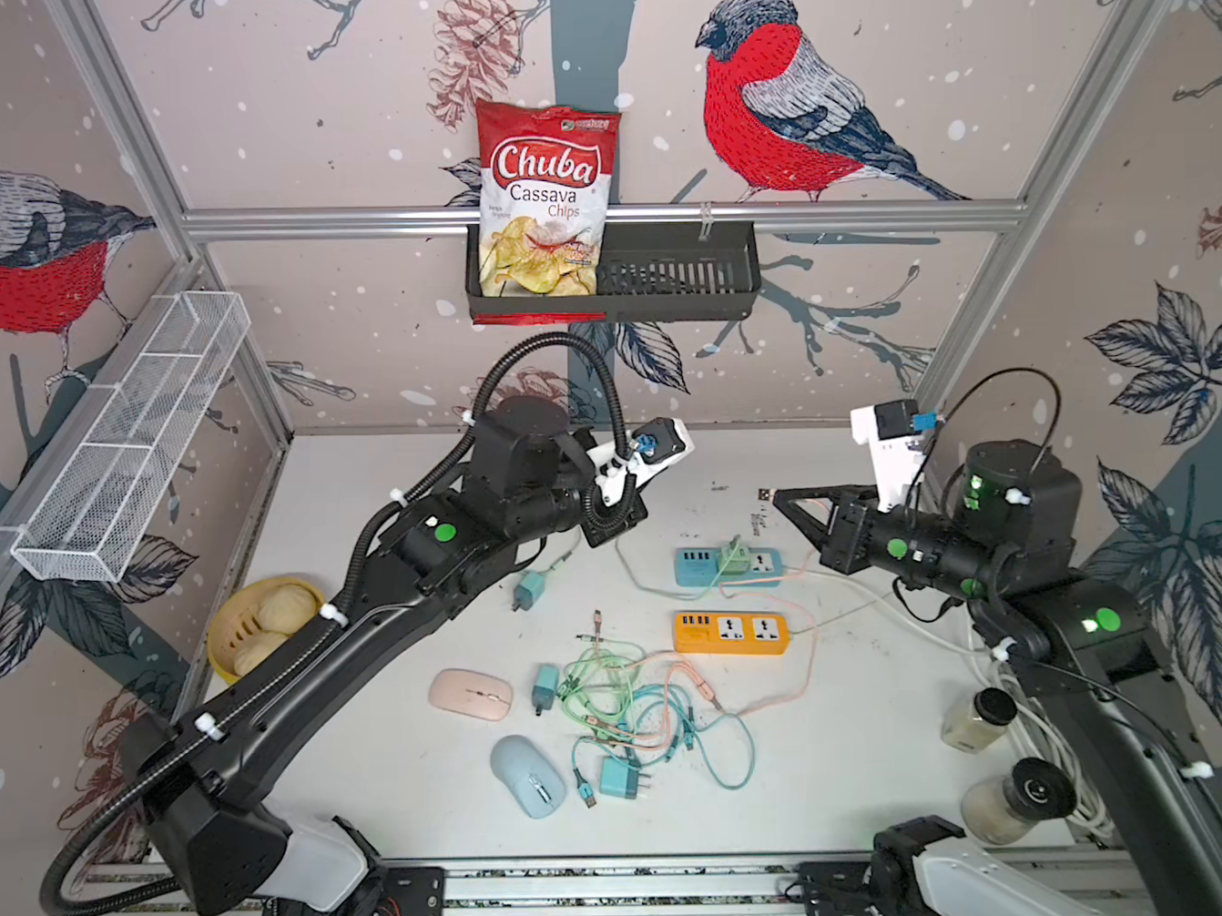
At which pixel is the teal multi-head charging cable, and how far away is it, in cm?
(629, 739), 85.4 cm
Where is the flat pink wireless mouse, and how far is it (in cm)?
(468, 693), 88.2 cm
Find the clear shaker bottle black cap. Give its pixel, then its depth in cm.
(975, 725), 81.2 cm
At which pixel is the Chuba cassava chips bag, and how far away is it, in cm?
(545, 174), 84.5 cm
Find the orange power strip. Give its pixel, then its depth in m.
(748, 634), 0.931 m
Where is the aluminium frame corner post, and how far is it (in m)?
(84, 34), 0.756 m
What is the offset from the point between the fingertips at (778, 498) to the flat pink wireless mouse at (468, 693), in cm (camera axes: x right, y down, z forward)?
-33.4, 26.5, 24.2
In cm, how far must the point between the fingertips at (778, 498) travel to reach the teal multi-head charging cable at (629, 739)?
40.1
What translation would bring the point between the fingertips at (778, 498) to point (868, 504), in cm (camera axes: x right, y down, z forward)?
3.8, 0.3, -10.7
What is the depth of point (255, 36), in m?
0.805
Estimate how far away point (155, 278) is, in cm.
93.9
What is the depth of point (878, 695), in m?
0.915
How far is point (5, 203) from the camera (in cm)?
68.9
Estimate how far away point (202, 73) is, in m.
0.819
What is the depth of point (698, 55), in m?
0.831
